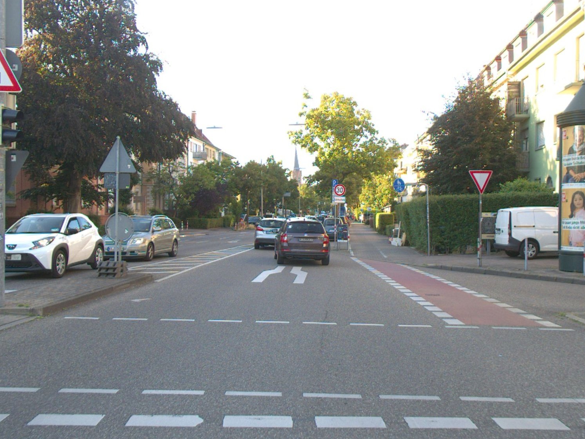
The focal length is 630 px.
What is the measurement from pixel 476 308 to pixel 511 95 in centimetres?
3051

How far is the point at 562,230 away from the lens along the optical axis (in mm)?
18587

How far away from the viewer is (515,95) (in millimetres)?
38768

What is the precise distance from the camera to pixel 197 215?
78.0 metres

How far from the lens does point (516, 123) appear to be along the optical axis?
129 feet

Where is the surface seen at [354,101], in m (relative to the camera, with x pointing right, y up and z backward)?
(4.76, 8.65, -48.50)

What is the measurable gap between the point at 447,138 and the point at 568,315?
26.7 m

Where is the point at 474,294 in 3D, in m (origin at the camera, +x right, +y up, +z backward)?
(3.89, -1.54, -13.53)

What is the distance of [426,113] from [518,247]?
17818 mm

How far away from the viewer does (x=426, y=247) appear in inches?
1099

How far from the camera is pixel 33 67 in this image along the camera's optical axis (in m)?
39.6

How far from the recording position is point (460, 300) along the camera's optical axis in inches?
493

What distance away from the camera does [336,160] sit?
45519mm

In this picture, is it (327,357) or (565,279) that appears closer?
(327,357)

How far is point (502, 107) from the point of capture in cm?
4297

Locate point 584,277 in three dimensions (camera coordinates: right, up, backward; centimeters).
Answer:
(790, -150, -1700)

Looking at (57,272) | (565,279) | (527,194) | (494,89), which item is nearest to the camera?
(57,272)

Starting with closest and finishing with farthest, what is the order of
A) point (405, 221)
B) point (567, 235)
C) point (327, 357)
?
1. point (327, 357)
2. point (567, 235)
3. point (405, 221)

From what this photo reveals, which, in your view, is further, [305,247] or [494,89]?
[494,89]

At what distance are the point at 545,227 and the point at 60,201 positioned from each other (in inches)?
1372

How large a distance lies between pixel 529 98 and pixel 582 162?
20252 millimetres

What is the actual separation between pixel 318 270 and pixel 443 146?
2100cm

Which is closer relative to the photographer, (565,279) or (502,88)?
(565,279)
